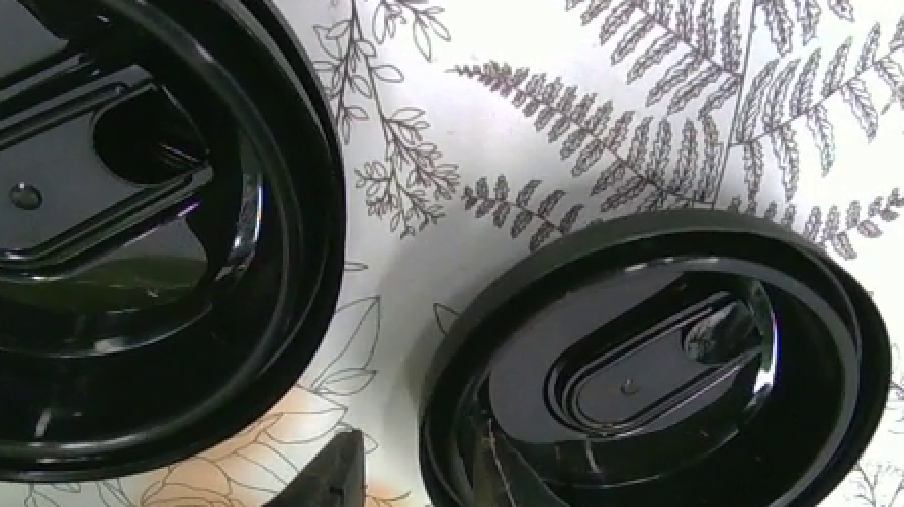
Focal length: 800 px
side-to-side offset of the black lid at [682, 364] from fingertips 0.053 meters right
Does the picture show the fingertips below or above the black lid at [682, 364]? below
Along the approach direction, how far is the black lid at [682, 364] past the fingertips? roughly 0.019 meters
